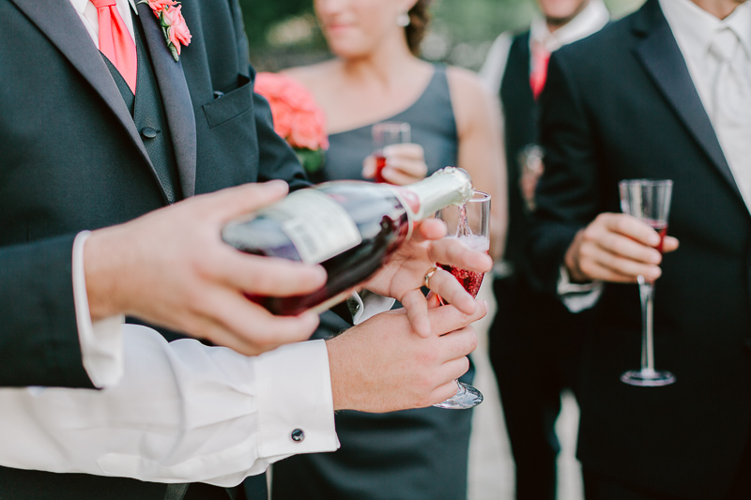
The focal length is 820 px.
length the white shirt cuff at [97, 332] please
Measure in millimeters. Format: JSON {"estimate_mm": 121}
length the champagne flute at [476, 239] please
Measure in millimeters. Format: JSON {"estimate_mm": 245}
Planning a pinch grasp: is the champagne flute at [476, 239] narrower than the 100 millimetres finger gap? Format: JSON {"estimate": true}
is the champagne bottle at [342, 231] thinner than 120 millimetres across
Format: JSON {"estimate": true}
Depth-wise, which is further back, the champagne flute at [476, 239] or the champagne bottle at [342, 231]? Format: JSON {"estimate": "champagne flute"}
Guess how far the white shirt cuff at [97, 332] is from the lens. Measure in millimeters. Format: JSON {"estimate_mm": 648}
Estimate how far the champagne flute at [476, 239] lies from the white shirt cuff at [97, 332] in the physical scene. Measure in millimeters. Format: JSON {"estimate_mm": 439}
